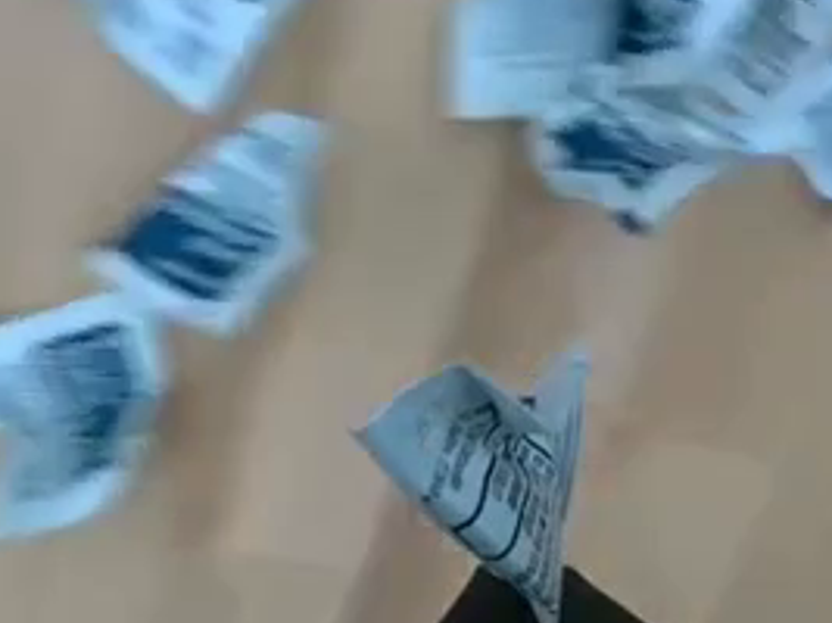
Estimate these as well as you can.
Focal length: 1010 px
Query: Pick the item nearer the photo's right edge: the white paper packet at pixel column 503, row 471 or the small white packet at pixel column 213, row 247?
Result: The white paper packet.
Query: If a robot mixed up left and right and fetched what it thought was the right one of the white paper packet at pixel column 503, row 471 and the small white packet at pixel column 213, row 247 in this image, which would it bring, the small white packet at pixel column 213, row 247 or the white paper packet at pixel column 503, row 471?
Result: The small white packet.
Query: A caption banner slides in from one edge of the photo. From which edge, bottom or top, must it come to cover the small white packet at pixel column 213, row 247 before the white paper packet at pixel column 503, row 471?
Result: Top.
